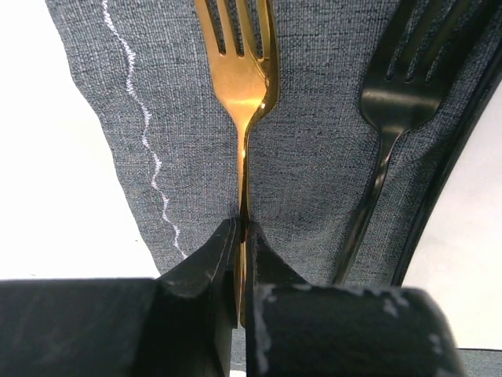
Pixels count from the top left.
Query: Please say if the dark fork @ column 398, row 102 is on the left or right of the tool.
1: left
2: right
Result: 2
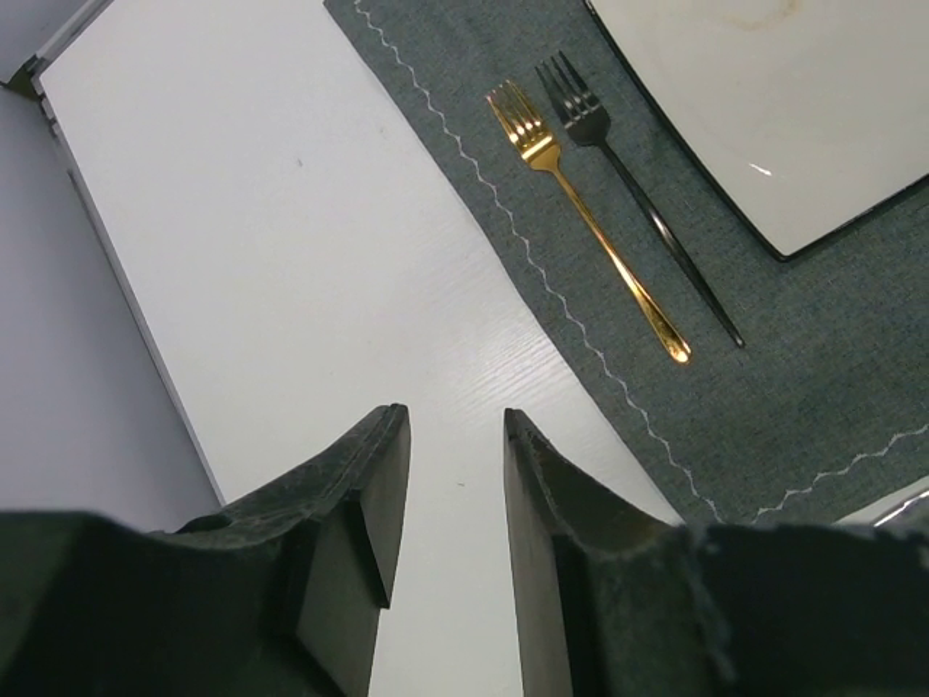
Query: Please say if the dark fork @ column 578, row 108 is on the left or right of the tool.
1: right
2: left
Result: 1
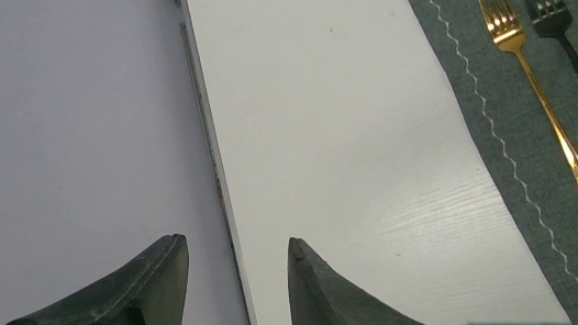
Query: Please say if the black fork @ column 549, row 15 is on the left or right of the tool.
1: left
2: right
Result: 2
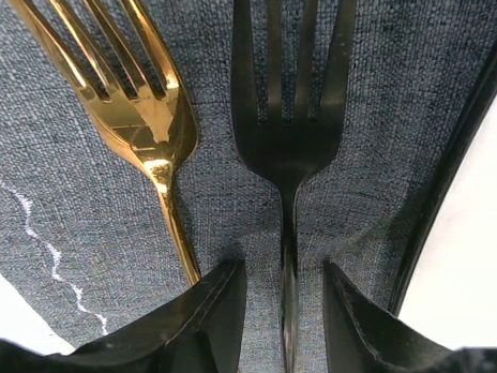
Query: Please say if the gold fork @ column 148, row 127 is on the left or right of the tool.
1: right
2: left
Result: 2
